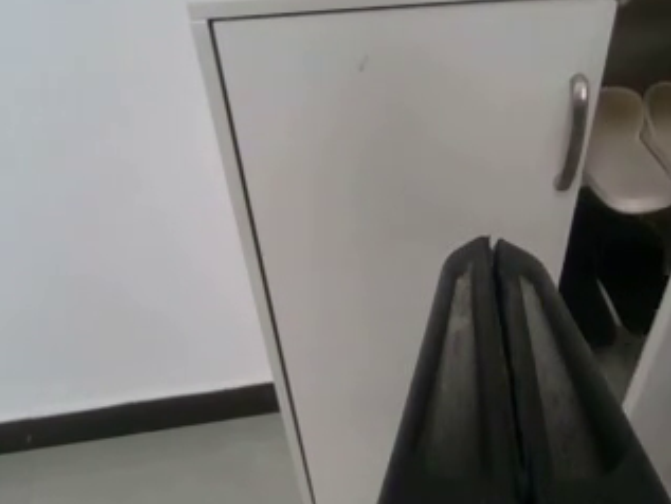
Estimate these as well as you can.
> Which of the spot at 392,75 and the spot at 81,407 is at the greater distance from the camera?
The spot at 81,407 sits farther back.
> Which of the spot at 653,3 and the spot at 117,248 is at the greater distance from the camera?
The spot at 117,248 sits farther back.
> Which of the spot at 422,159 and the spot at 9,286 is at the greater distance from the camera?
The spot at 9,286 sits farther back.
